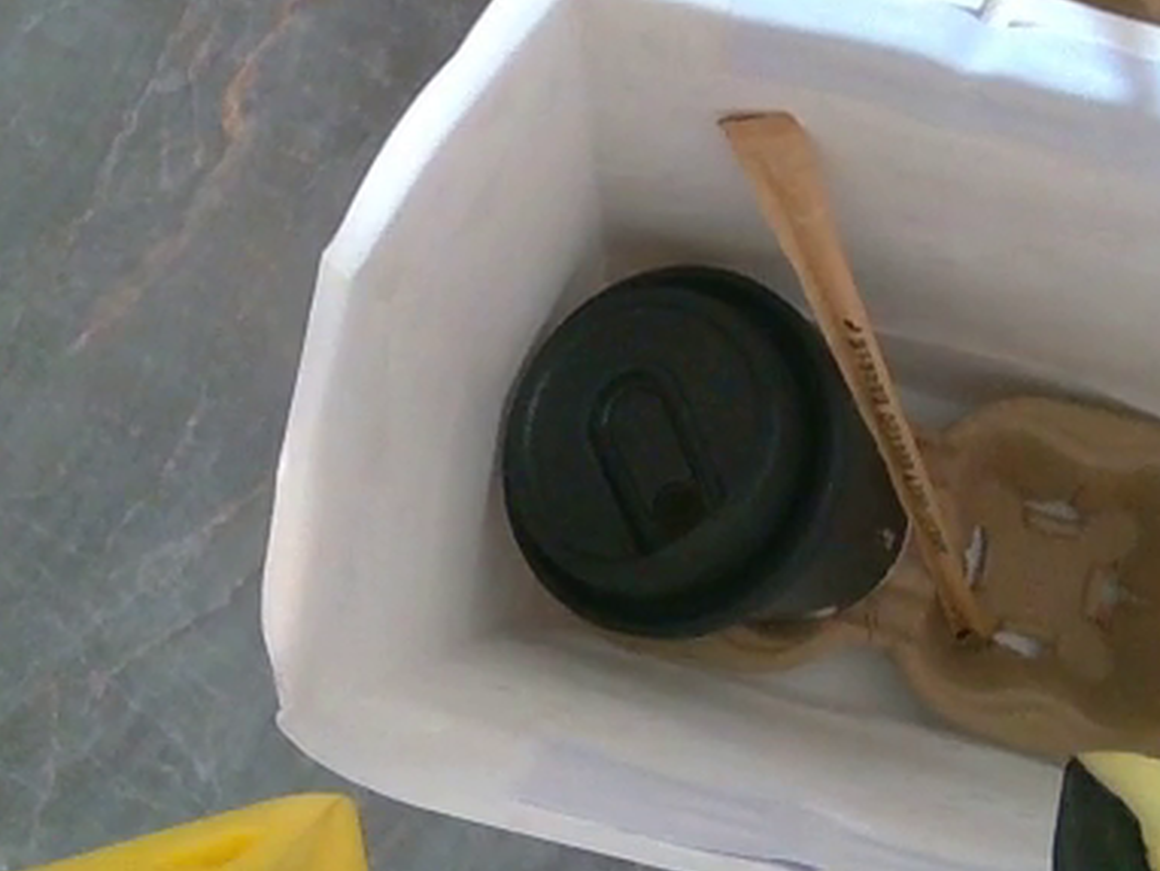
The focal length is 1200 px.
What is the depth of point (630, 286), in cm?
29.3
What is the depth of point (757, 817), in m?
0.171
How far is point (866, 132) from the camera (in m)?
0.211
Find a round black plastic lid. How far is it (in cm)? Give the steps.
Position in the image: (663, 426)
Edge pixels: (564, 598), (768, 293)
Size in pixels = √((768 - 564)² + (598 - 293)²) = 367 px
True size ≈ 8.6 cm
Depth = focal length · true size / size in pixels = 1200 · 8.6 / 367 = 28.1 cm
